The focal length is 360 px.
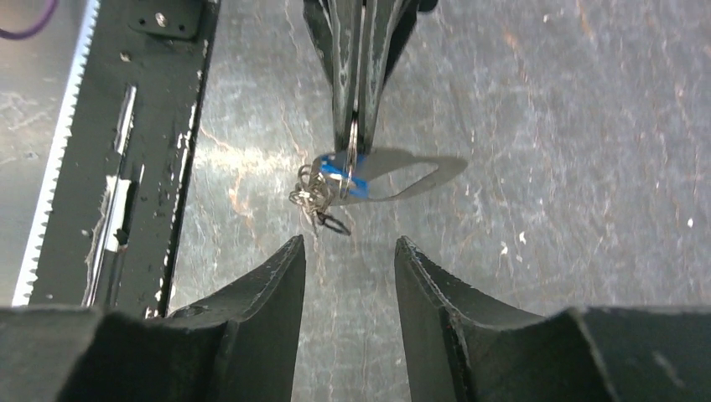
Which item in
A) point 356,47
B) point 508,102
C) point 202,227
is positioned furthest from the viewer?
point 508,102

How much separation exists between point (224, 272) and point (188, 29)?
25.4 cm

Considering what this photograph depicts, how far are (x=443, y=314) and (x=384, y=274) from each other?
0.30 meters

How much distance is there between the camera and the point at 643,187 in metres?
0.41

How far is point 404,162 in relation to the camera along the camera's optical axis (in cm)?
38.6

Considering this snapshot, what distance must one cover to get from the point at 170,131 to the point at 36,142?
0.12 m

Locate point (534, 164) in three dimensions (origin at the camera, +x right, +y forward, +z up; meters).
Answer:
(0.200, 0.400, 0.042)

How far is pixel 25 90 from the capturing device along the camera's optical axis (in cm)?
35.7

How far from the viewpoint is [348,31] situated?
11.6cm

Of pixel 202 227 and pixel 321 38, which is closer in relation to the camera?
pixel 321 38

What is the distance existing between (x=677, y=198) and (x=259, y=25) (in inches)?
20.06

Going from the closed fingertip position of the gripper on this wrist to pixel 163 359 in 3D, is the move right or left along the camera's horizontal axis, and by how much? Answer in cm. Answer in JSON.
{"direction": "left", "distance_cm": 2.1}

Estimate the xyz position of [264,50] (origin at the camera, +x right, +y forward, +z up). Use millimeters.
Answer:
(-96, 390, 164)

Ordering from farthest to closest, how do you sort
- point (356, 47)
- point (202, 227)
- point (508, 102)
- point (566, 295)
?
point (508, 102), point (566, 295), point (202, 227), point (356, 47)

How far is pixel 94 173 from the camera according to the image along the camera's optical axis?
350mm

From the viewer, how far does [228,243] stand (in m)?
0.36

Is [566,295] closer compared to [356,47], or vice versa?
[356,47]

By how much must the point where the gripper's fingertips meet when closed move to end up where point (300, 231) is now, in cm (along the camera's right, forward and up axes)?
(-5.2, 21.4, -1.3)

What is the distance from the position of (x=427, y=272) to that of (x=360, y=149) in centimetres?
5.2

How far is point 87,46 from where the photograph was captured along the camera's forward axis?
1.210ft

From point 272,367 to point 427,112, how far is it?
0.36 metres

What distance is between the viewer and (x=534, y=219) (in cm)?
39.0

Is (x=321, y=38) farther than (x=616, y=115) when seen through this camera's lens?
No

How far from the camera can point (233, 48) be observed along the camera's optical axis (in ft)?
1.27

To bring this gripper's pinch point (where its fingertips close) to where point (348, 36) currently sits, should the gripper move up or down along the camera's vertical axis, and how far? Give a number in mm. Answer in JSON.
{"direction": "up", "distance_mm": 70}

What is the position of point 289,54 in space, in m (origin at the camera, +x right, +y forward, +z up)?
(-0.070, 0.392, 0.161)

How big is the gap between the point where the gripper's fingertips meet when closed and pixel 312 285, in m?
0.22
